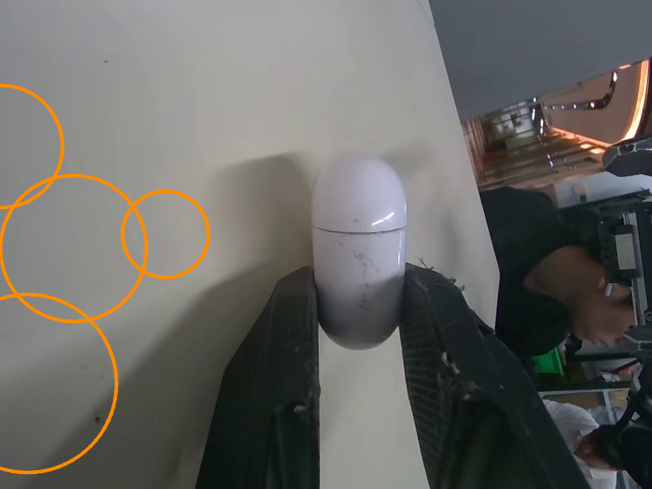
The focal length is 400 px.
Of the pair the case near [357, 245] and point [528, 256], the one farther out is point [528, 256].
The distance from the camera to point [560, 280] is 857 millimeters.
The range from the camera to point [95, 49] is 67 millimeters.
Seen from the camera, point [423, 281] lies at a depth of 80 millimeters.
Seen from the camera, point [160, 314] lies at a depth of 71 millimeters.
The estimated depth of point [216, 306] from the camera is 82 millimeters.
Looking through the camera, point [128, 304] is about 66 millimeters away.
